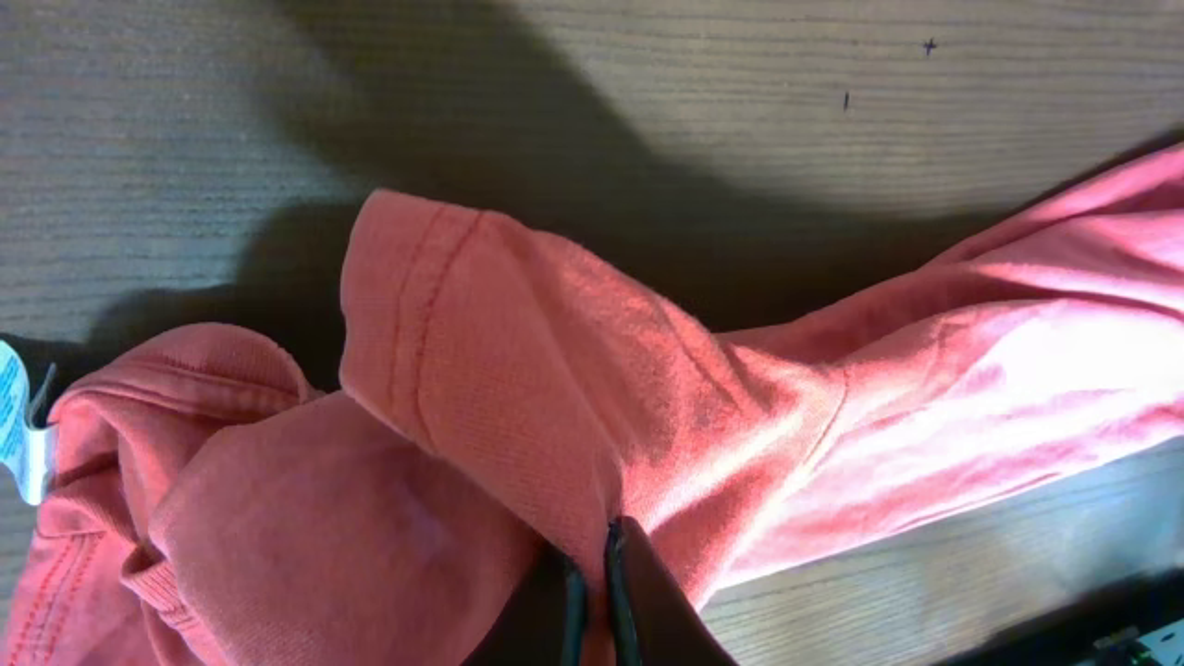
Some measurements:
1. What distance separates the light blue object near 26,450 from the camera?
around 15.2 cm
